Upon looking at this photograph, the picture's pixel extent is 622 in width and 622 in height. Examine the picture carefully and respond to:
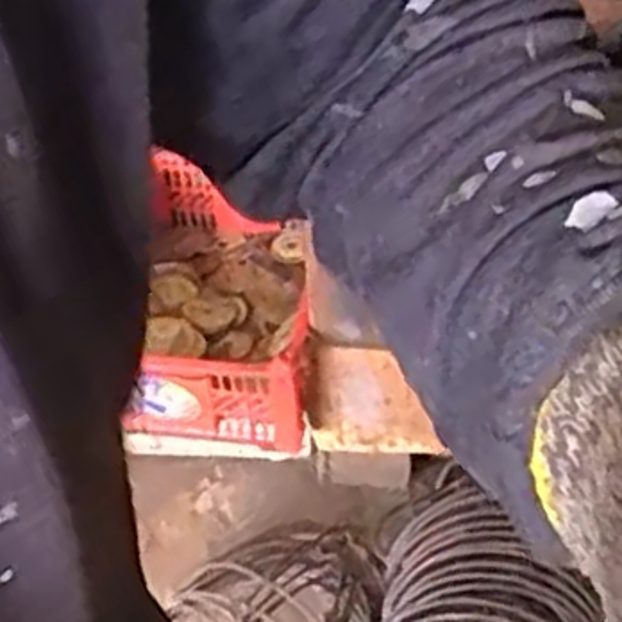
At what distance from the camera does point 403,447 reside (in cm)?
141.4

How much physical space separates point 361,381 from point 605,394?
3.773ft

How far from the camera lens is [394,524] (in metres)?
1.429

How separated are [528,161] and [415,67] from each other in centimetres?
4.9

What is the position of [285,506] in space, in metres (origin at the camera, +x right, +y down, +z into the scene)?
(-0.033, 0.267, 1.515)

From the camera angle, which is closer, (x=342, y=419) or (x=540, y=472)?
(x=540, y=472)

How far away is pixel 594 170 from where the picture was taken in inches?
9.70

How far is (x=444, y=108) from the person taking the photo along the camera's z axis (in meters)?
0.282

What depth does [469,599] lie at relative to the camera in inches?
47.99

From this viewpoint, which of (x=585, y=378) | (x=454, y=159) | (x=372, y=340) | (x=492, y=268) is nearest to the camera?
(x=585, y=378)

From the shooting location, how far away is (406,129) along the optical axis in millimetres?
288

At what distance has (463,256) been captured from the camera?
258 millimetres

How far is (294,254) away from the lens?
5.157 ft

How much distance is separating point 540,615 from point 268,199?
96.7cm

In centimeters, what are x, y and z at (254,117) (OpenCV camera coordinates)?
(-1.7, -6.0, 33.1)

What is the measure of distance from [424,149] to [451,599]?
102.0cm

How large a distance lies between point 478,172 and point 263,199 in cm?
9.7

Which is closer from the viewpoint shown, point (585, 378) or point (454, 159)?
point (585, 378)

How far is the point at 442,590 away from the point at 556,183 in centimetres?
104.9

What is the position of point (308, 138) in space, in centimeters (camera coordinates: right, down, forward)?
(-0.1, -5.1, 32.1)

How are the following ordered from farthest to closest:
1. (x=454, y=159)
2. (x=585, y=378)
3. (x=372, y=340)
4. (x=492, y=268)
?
(x=372, y=340), (x=454, y=159), (x=492, y=268), (x=585, y=378)

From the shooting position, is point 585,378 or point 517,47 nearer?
point 585,378

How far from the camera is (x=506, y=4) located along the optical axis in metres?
0.291
